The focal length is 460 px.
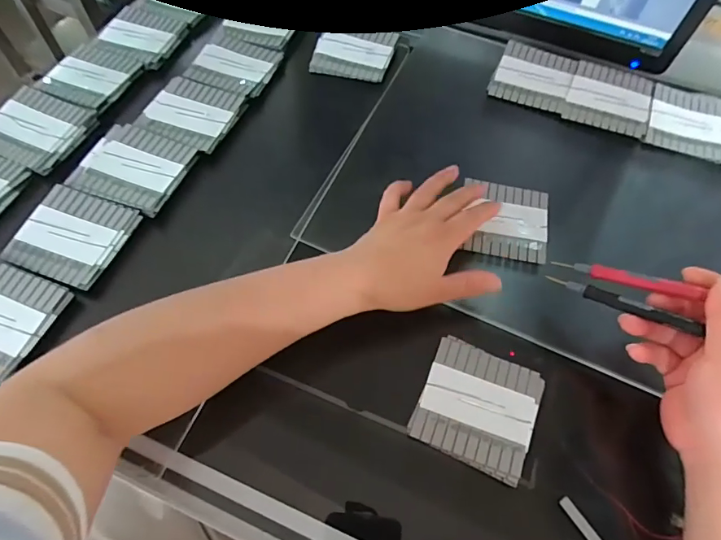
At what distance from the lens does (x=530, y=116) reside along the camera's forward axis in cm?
46.1

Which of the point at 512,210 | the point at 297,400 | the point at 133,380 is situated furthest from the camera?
the point at 297,400

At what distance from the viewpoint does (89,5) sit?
89.8 centimetres

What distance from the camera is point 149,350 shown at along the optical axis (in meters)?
0.272

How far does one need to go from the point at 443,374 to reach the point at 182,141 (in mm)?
311

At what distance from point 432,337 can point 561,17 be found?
0.595 meters

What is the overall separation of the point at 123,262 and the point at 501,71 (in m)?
0.408

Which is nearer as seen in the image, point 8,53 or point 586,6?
point 586,6

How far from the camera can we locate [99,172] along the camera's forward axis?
0.400m

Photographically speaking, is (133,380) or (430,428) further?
(430,428)

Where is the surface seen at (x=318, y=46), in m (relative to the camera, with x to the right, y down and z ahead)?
(-0.046, -0.243, 0.502)

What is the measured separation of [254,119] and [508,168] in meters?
0.257

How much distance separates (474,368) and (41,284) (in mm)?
330

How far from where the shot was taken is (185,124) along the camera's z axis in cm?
43.2

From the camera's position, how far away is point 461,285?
1.122 ft

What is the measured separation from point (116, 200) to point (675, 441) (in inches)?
17.57

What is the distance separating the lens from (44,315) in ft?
1.104

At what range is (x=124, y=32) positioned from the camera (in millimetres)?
491

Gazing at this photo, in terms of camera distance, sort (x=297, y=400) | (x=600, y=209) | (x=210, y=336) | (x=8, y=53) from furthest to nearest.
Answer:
(x=8, y=53) > (x=297, y=400) > (x=600, y=209) > (x=210, y=336)

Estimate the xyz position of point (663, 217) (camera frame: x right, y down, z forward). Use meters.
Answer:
(0.293, -0.051, 0.445)

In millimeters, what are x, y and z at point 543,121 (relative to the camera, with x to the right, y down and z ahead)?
(182, -148, 459)

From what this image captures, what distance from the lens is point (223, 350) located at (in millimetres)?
304

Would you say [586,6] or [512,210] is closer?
[512,210]
